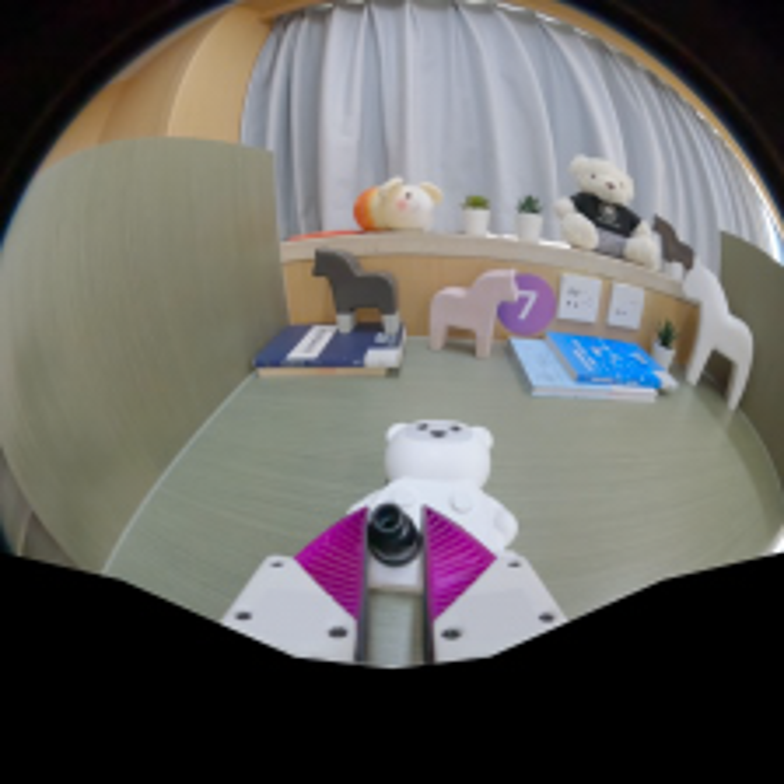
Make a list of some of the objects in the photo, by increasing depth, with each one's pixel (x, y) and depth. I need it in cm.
1. white bear figurine: [442, 467]; 21.7 cm
2. blue book: [544, 372]; 41.4 cm
3. blue book: [586, 358]; 42.8 cm
4. white teddy bear: [600, 218]; 44.3 cm
5. white wall socket: [624, 302]; 45.0 cm
6. pink horse figurine: [474, 306]; 45.2 cm
7. white wall socket: [579, 295]; 46.9 cm
8. dark gray horse figurine: [351, 288]; 47.0 cm
9. blue book: [299, 348]; 48.0 cm
10. small potted plant: [530, 215]; 48.6 cm
11. orange and white plush toy: [393, 204]; 49.2 cm
12. purple round sign: [533, 309]; 50.3 cm
13. small potted plant: [474, 208]; 54.3 cm

